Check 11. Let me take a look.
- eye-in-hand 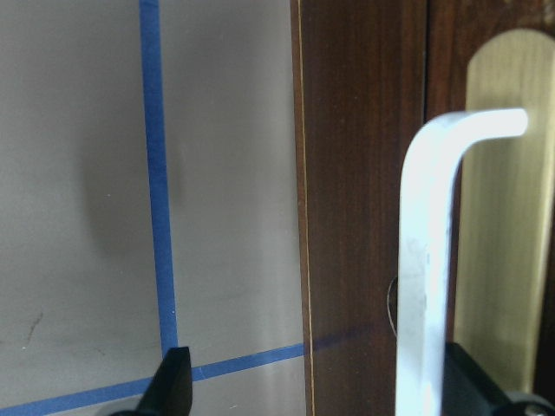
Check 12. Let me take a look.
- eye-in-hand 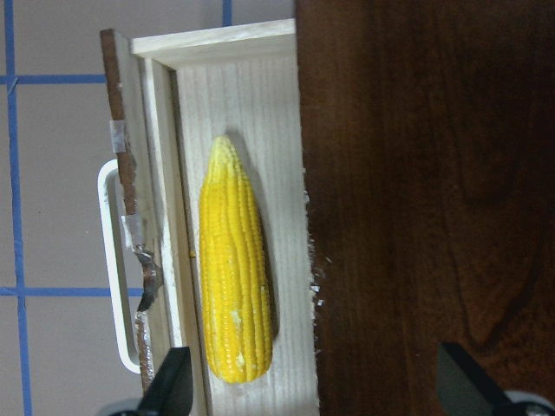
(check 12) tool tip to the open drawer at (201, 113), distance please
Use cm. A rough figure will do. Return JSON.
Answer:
{"answer_cm": 23}
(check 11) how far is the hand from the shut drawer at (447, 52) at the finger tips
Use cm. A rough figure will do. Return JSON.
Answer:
{"answer_cm": 12}
